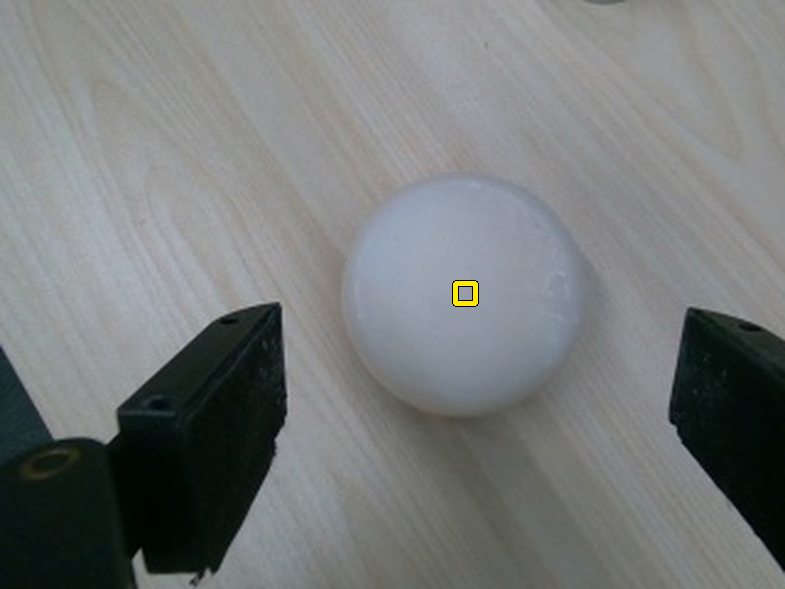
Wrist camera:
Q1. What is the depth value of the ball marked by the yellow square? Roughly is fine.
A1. 14 centimetres.

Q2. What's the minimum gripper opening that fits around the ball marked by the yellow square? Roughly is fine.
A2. I'd say 6 centimetres.

